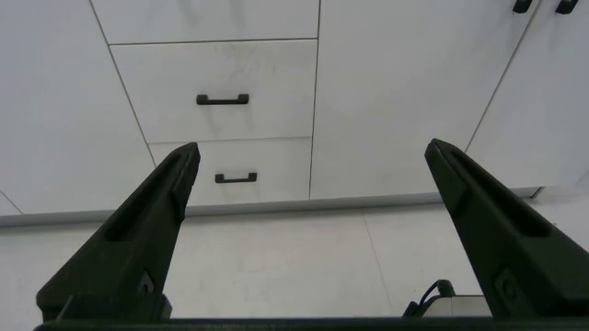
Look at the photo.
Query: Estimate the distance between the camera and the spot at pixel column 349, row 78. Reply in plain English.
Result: The camera is 60.2 centimeters from the spot at pixel column 349, row 78.
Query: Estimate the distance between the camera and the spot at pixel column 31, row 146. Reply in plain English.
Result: The camera is 64.6 centimeters from the spot at pixel column 31, row 146.
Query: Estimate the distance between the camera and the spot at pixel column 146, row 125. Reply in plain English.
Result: The camera is 63.6 centimeters from the spot at pixel column 146, row 125.
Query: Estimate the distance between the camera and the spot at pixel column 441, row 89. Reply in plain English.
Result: The camera is 63.6 centimeters from the spot at pixel column 441, row 89.
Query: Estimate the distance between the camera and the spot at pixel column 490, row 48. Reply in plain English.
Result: The camera is 58.8 centimeters from the spot at pixel column 490, row 48.
